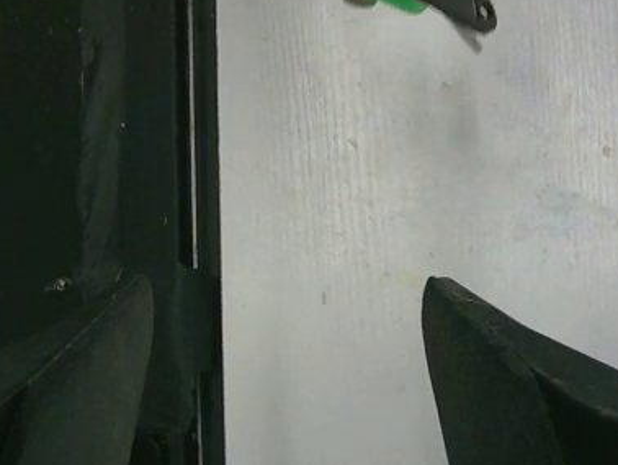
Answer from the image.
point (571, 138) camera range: 297mm
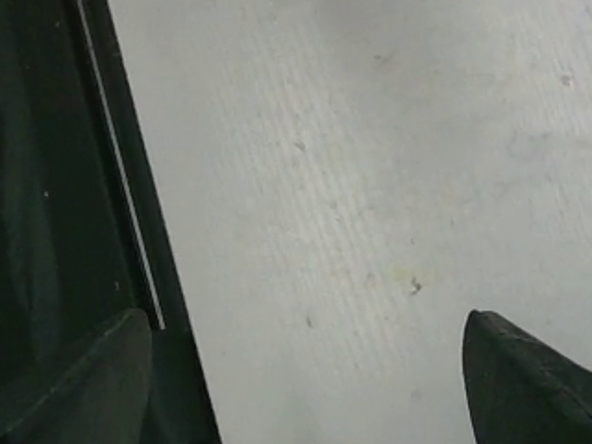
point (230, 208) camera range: 344mm
